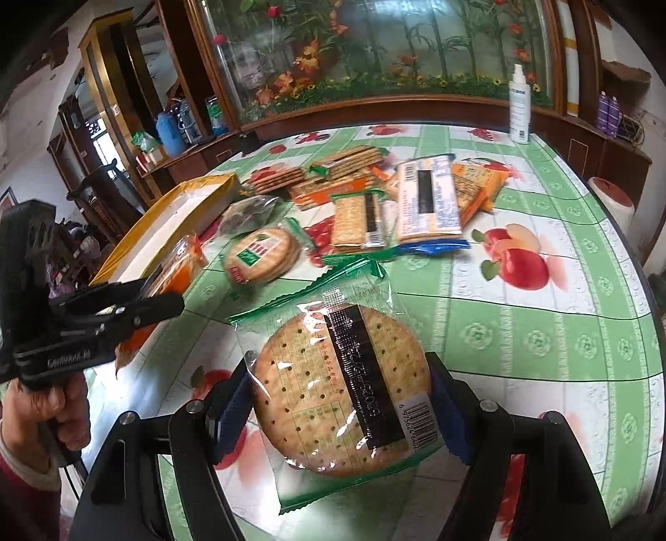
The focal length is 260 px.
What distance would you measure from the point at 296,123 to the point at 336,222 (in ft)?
4.027

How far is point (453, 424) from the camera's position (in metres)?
0.071

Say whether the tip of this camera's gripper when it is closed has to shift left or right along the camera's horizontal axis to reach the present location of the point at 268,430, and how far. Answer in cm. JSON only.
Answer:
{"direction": "left", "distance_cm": 2.9}

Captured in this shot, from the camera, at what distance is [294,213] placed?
30.3 cm

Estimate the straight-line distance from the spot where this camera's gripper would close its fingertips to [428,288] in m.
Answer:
0.096

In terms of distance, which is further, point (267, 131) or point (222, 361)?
point (267, 131)

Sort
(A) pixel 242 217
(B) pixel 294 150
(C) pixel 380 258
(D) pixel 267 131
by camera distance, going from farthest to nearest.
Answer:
(D) pixel 267 131, (B) pixel 294 150, (A) pixel 242 217, (C) pixel 380 258

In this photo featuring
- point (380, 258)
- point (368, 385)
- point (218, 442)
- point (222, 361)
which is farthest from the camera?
point (380, 258)

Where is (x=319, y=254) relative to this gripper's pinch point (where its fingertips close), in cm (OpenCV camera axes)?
(-1.9, -6.6, 11.0)

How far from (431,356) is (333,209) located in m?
0.228

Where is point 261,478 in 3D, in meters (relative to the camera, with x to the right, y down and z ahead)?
(-0.048, 0.118, 0.118)

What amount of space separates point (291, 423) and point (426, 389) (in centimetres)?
5.3

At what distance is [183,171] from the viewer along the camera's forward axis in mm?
1355

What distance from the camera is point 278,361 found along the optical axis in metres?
0.097

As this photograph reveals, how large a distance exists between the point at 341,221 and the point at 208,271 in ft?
0.536

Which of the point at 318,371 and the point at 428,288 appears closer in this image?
the point at 318,371

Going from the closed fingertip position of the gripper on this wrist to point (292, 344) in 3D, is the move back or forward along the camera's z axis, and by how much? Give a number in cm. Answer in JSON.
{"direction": "back", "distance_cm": 2.9}

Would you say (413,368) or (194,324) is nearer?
(413,368)

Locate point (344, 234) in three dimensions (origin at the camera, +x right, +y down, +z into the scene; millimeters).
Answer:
(4, -46, 224)

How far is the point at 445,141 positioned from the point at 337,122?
3.017 ft

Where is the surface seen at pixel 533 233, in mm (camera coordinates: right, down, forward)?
(198, -54, 201)

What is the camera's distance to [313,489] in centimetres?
7.7

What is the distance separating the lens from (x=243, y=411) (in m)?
0.084

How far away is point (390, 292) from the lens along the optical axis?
11.3cm

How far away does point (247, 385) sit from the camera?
0.301 feet

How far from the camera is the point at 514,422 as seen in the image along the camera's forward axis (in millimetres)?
61

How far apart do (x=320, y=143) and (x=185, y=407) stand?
1.812 feet
